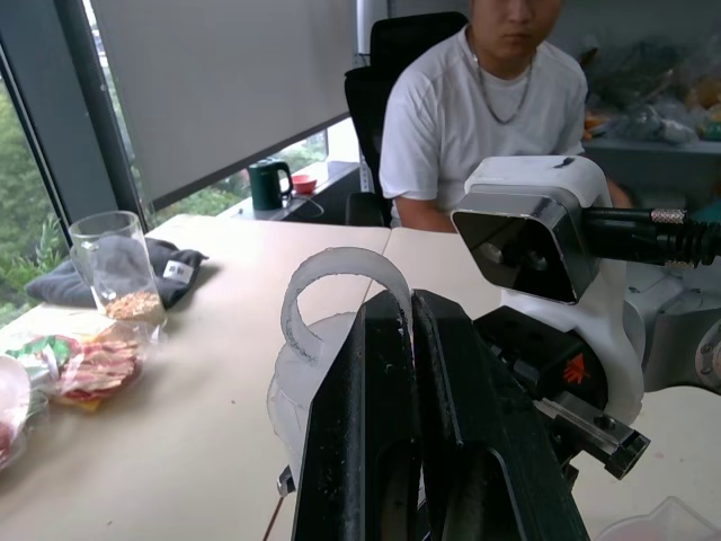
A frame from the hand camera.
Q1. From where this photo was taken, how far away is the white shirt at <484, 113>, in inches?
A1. Close to 35.8 in.

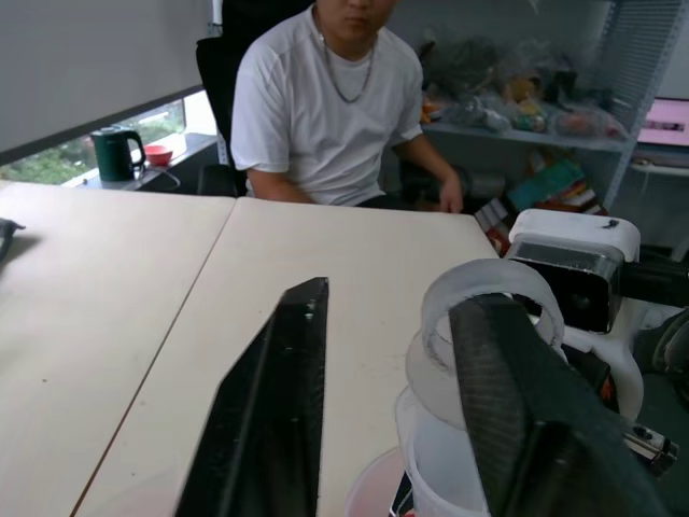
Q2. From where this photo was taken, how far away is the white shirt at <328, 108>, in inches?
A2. Close to 36.6 in.

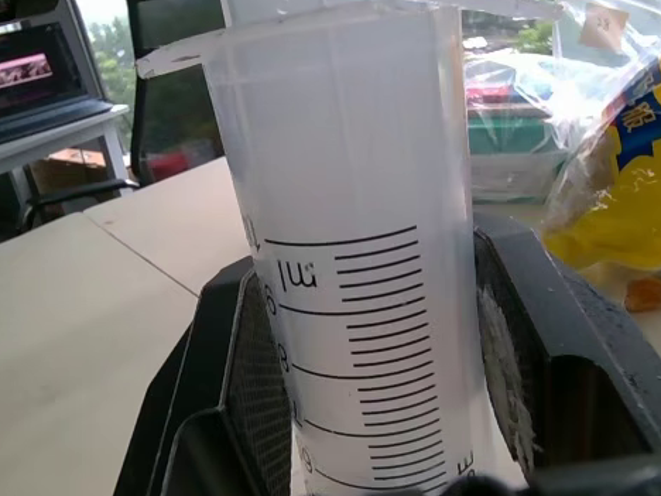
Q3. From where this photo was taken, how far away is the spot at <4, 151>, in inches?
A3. Close to 38.8 in.

